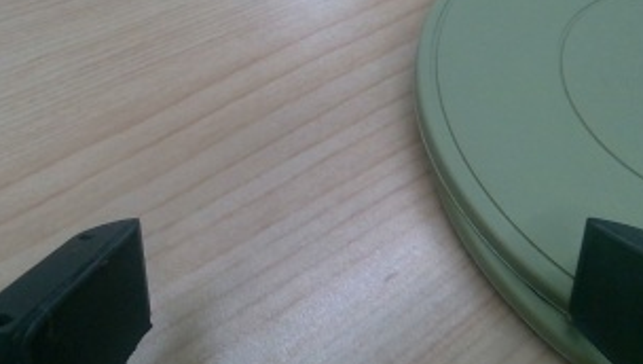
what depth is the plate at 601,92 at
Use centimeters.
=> 12.0 cm
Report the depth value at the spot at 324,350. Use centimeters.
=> 10.8 cm
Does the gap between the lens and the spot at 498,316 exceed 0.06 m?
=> yes
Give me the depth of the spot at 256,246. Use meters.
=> 0.122 m
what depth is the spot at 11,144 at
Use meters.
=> 0.137 m
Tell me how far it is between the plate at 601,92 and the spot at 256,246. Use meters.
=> 0.097 m
